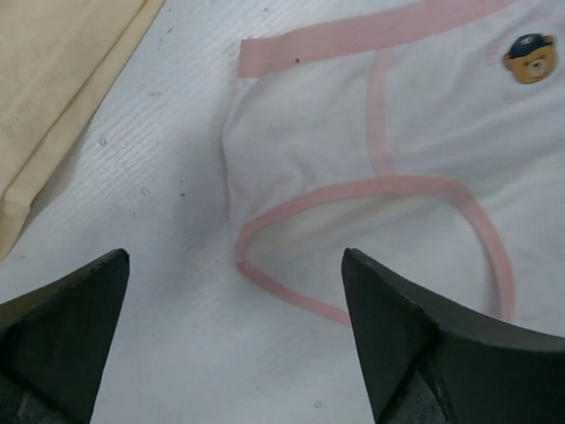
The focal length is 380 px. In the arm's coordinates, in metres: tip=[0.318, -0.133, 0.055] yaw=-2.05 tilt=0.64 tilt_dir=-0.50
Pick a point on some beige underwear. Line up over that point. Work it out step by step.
Beige underwear: pixel (35, 71)
Where the gripper would land: (238, 222)
Offset right in the picture ≈ -0.087 m
Offset up in the picture ≈ 0.071 m
Picture right, in the arm's axes = (cos(yaw), sin(yaw)) = (cos(-2.05), sin(-2.05)) = (-0.461, -0.887)
Picture up, in the arm's axes = (-sin(yaw), cos(yaw)) = (0.887, -0.461)
Move = offset right × picture right + offset up × picture up = -0.087 × (-0.461, -0.887) + 0.071 × (0.887, -0.461) = (0.103, 0.044) m
New position = tip + move = (0.318, -0.133) + (0.103, 0.044) = (0.421, -0.089) m
Length of the move = √(0.103² + 0.044²) = 0.112 m
Lined up already (within 0.02 m)? 0.112 ≥ 0.02, so no
